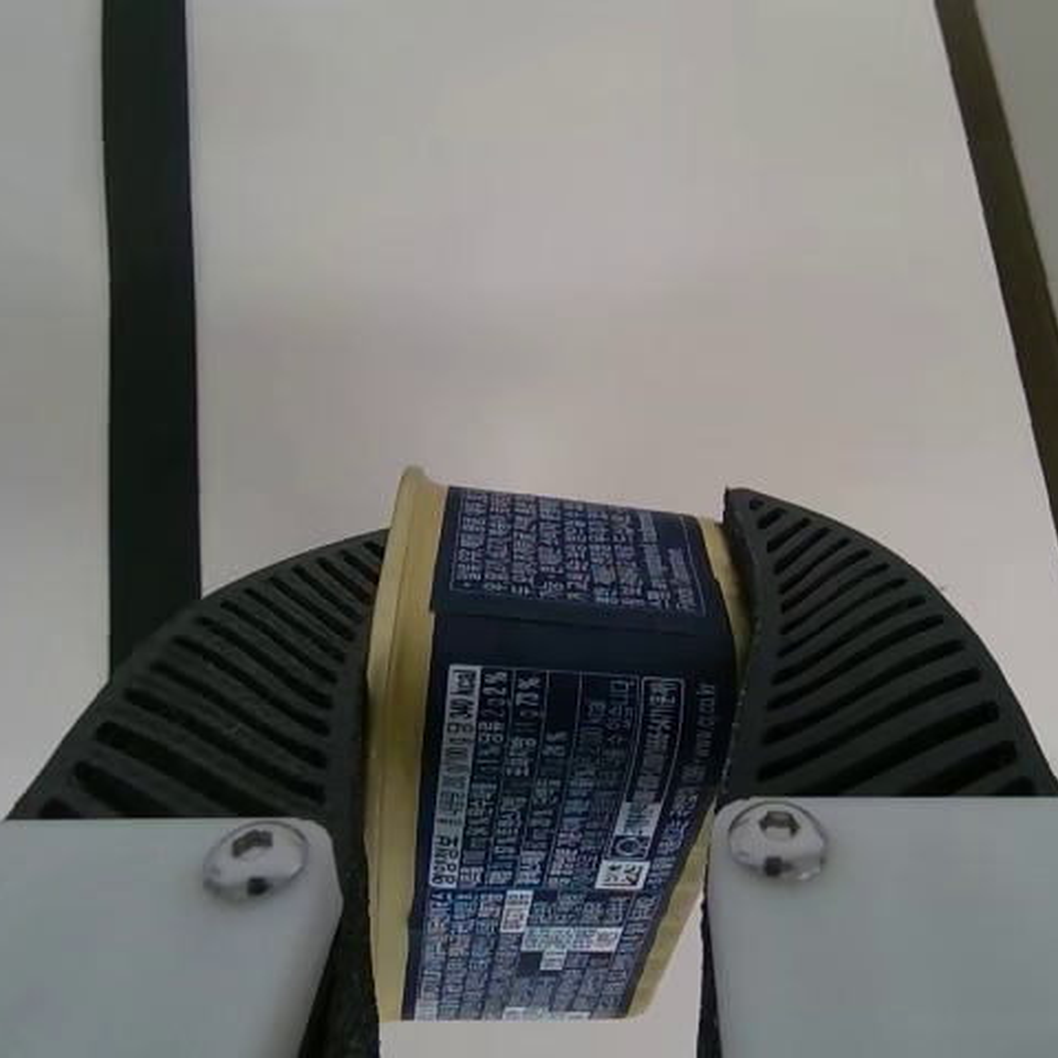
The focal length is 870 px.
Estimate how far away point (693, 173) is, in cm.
30.9
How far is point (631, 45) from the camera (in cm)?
31.4
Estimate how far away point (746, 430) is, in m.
0.295
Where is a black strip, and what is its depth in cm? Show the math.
Pixel: (153, 457)
Opposite edges: (112, 333), (196, 332)
Size in pixels = sqrt((196 - 112)**2 + (333 - 332)**2) = 84 px
Real size ~ 2.3 cm
Distance from the camera = focal length * real size / size in pixels = 870 * 2.3 / 84 = 23.8 cm
